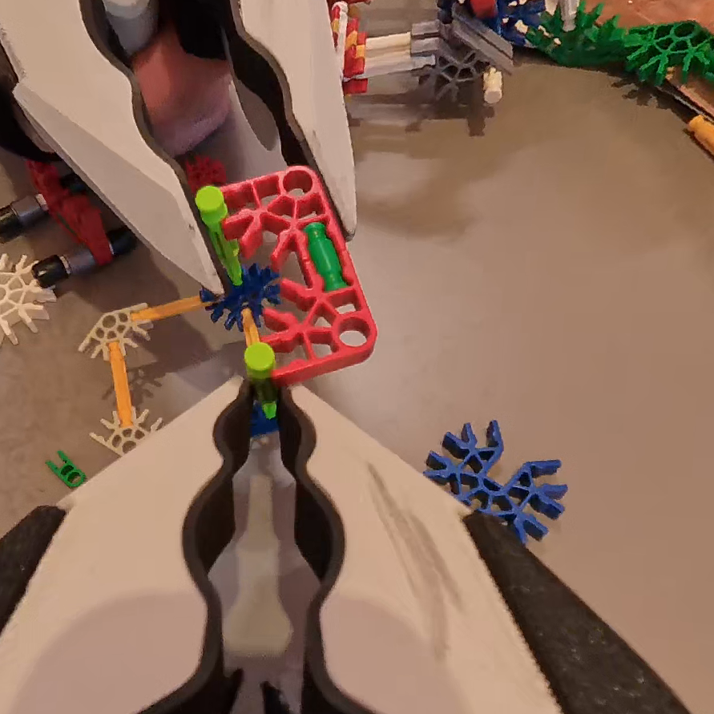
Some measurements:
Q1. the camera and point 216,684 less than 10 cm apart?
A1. Yes.

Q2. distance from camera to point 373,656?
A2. Somewhere near 7.0 cm.

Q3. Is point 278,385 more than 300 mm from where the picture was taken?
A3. No.

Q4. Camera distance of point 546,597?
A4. Approximately 8.2 cm.

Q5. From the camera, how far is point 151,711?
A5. It's about 6.0 cm away.

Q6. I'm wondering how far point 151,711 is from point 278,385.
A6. Around 8.1 cm.

